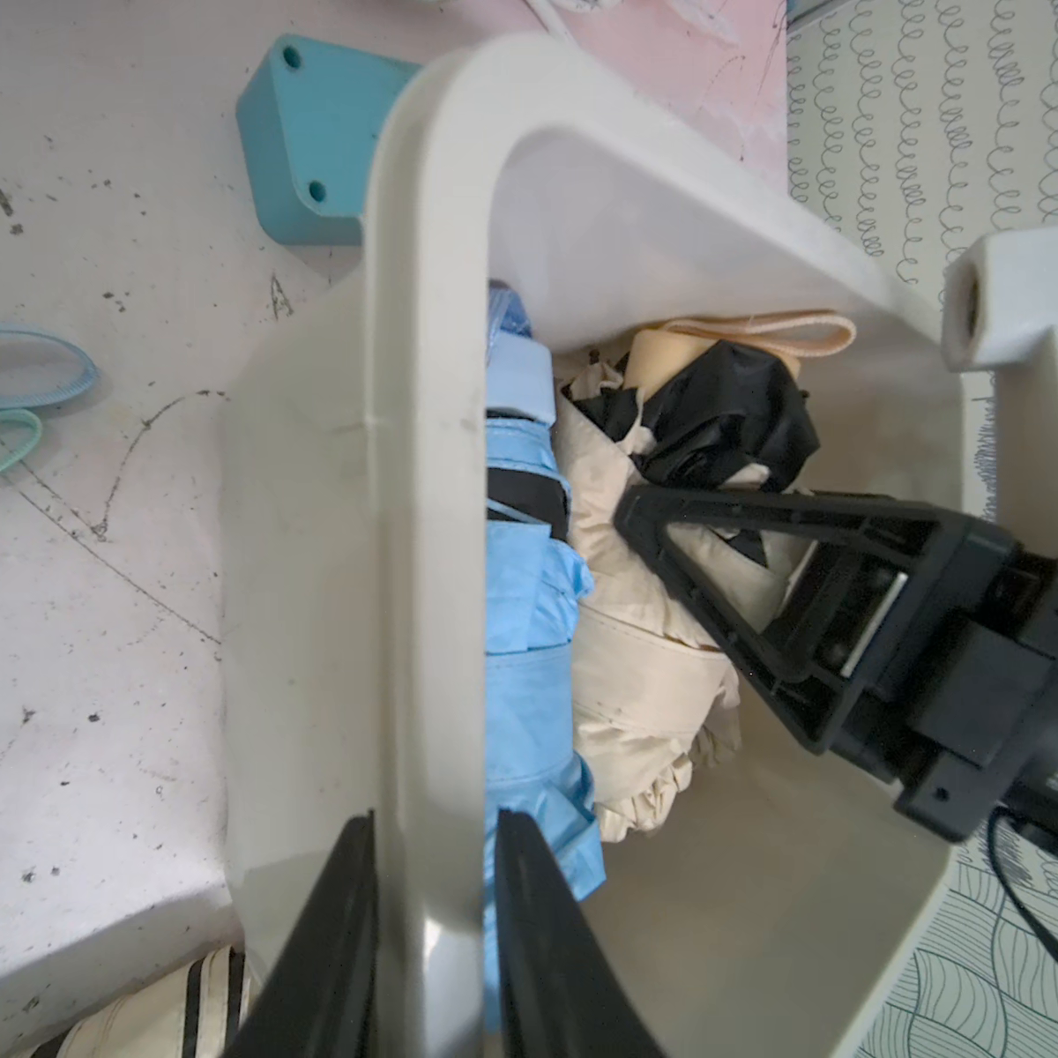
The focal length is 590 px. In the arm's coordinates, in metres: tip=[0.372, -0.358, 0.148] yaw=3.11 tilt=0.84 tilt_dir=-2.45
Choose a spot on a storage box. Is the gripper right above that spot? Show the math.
Storage box: pixel (802, 957)
Spot straight below the gripper: (190, 695)
Offset right in the image ≈ 0.155 m
Offset up in the image ≈ -0.080 m
Image right, in the arm's axes = (cos(yaw), sin(yaw)) = (cos(3.11), sin(3.11)) = (-1.000, 0.032)
Image up, in the arm's axes = (-sin(yaw), cos(yaw)) = (-0.032, -1.000)
Move = offset right × image right + offset up × image up = 0.155 × (-1.000, 0.032) + (-0.080) × (-0.032, -1.000) = (-0.152, 0.085) m
Target = tip + move = (0.372, -0.358) + (-0.152, 0.085) = (0.220, -0.273) m
Distance to move = √((-0.152)² + 0.085²) = 0.174 m
Lined up (within 0.02 m)? 0.174 ≥ 0.02, so no
